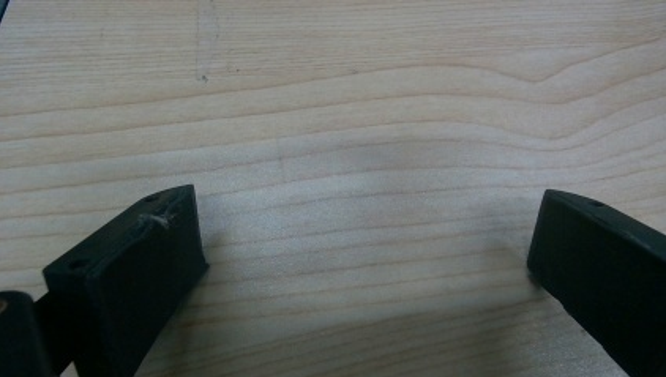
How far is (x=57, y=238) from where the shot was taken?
0.103 m

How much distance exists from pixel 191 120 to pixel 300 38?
0.054m

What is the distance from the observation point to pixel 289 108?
0.402 feet

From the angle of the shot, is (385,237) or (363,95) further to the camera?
(363,95)

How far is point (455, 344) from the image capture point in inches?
3.55

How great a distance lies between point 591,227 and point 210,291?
9.2 centimetres

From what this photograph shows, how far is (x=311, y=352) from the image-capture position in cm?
9.0

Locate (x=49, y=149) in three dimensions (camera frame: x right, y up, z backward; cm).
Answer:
(-9.6, 1.3, -11.5)

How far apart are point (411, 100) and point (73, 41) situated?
13.5cm

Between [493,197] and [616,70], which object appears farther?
[616,70]

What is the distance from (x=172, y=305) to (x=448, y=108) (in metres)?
0.105

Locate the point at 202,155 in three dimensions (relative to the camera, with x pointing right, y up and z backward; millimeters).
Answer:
(-44, 11, -114)

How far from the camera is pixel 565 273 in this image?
0.230ft

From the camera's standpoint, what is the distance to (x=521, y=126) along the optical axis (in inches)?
4.67

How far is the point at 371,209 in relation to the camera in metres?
0.106

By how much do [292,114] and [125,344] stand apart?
8.4 centimetres

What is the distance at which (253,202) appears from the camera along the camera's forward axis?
0.353ft

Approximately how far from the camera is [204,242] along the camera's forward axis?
102 millimetres

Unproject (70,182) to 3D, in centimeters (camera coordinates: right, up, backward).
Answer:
(-8.5, 0.2, -11.0)

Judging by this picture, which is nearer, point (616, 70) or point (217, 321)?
point (217, 321)

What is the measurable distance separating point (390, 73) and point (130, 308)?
0.110 meters
